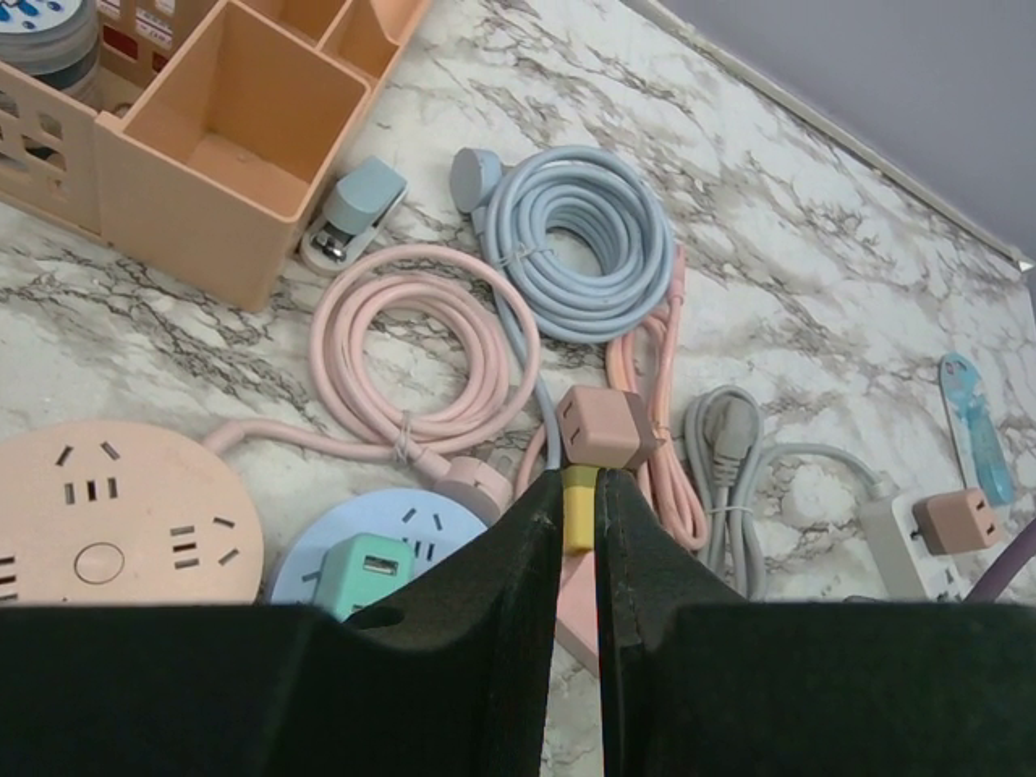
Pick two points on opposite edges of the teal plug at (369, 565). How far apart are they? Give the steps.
Actual span ≈ 4.2 cm
Endpoints: (314, 597), (405, 545)
Span in pixels = √((405 − 314)² + (597 − 545)²) = 105 px
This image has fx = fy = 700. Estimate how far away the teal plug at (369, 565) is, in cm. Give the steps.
Distance from the camera = focal length × actual span / span in pixels = 700 × 4.2 / 105 = 28.0 cm
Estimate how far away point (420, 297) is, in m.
0.368
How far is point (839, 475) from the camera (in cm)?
53.7
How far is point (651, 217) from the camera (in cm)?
42.1
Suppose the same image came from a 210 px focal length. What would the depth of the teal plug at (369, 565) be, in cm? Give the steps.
Distance from the camera = focal length × actual span / span in pixels = 210 × 4.2 / 105 = 8.4 cm
